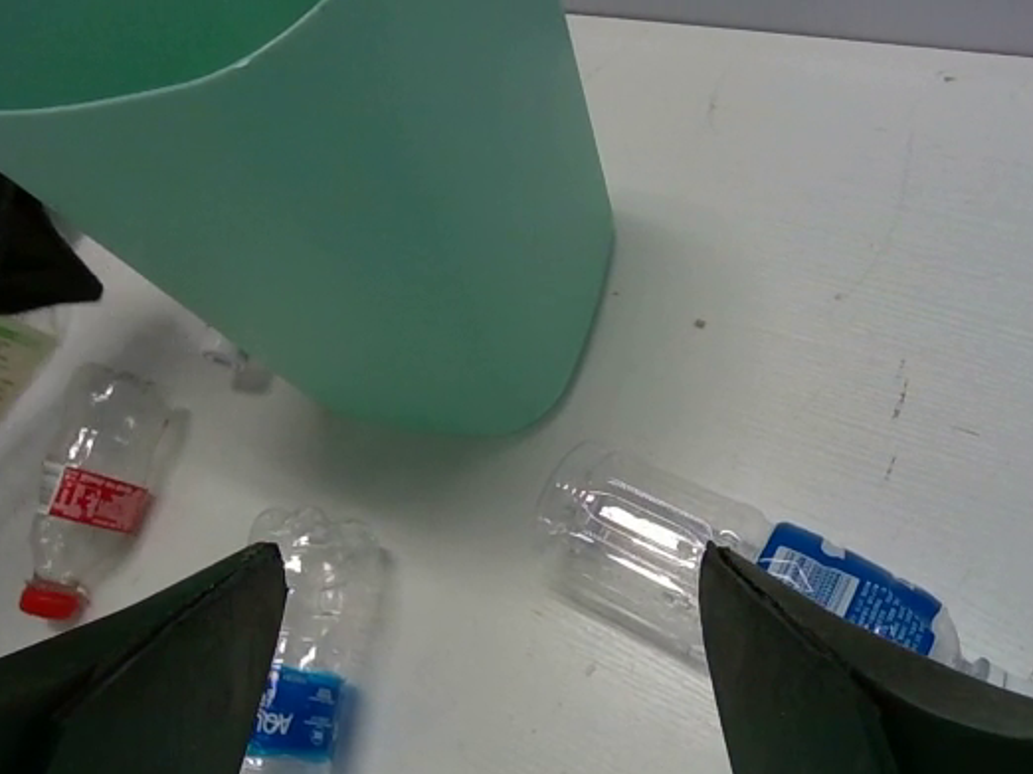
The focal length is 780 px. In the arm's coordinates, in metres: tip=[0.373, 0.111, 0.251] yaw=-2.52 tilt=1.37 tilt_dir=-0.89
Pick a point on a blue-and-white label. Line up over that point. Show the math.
Blue-and-white label: at (849, 584)
Where the gripper would land: (668, 740)
Offset right in the image ≈ 0.083 m
Offset up in the image ≈ 0.045 m
Image right, in the arm's axes = (cos(yaw), sin(yaw)) = (cos(-2.52), sin(-2.52)) = (-0.813, -0.582)
Image up, in the arm's axes = (-sin(yaw), cos(yaw)) = (0.582, -0.813)
Move = offset right × image right + offset up × image up = 0.083 × (-0.813, -0.582) + 0.045 × (0.582, -0.813) = (-0.041, -0.085) m
New position = tip + move = (0.373, 0.111) + (-0.041, -0.085) = (0.332, 0.026) m
Length of the move = √((-0.041)² + (-0.085)²) = 0.094 m
Lined up before the move (within 0.02 m)? 0.094 ≥ 0.02, so no
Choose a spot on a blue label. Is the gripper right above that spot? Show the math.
Blue label: at (295, 723)
Where the gripper would land: (668, 740)
Offset right in the image ≈ -0.164 m
Offset up in the image ≈ 0.008 m
Image right, in the arm's axes = (cos(yaw), sin(yaw)) = (cos(-2.52), sin(-2.52)) = (-0.813, -0.582)
Image up, in the arm's axes = (-sin(yaw), cos(yaw)) = (0.582, -0.813)
Move = offset right × image right + offset up × image up = -0.164 × (-0.813, -0.582) + 0.008 × (0.582, -0.813) = (0.138, 0.089) m
New position = tip + move = (0.373, 0.111) + (0.138, 0.089) = (0.511, 0.200) m
Length of the move = √(0.138² + 0.089²) = 0.164 m
Lined up (within 0.02 m)? 0.164 ≥ 0.02, so no
